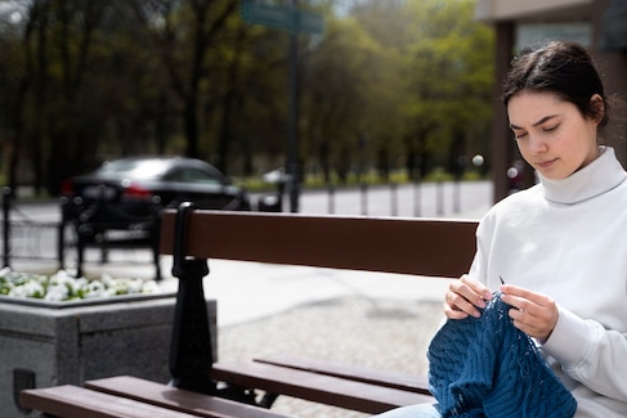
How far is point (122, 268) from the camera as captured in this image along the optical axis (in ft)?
39.0

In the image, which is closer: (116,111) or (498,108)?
(498,108)

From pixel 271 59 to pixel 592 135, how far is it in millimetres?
39756

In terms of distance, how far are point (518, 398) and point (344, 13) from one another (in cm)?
4724

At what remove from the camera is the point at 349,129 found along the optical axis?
52049 mm

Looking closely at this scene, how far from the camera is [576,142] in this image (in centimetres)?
201

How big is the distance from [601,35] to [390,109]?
38695mm

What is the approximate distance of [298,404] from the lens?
16.2 feet

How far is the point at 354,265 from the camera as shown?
2.82m

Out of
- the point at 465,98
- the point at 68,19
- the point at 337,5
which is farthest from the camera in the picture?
the point at 465,98

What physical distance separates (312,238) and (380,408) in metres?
0.61

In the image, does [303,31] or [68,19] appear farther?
[68,19]

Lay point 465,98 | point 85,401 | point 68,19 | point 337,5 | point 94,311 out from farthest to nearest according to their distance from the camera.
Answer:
point 465,98 > point 337,5 > point 68,19 > point 94,311 > point 85,401

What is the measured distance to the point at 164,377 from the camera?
396 cm

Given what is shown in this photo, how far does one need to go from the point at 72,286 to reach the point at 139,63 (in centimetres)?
3396

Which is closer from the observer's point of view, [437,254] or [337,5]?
[437,254]

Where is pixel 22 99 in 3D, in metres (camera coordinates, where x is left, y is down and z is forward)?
(11.69, -4.40, 36.65)

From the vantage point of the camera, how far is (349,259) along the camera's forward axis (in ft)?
9.30

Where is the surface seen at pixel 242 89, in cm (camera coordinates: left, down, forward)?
(321, -543, 4110)

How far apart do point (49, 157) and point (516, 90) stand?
39.4m

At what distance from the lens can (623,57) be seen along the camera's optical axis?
15044 mm

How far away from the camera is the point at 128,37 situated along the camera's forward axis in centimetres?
3656

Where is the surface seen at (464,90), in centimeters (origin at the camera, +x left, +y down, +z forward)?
(-972, -765, 5805)
